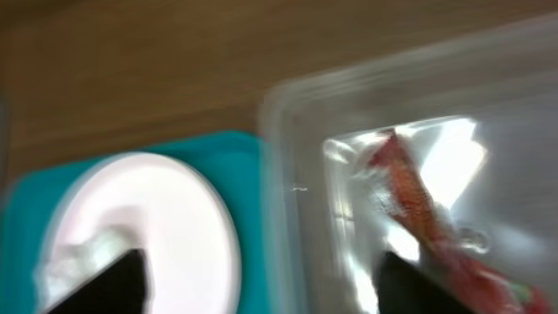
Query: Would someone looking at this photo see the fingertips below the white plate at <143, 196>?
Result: yes
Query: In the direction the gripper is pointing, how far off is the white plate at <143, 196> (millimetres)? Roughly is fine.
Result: 196
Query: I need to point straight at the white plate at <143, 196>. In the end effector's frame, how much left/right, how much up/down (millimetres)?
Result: left 96; down 113
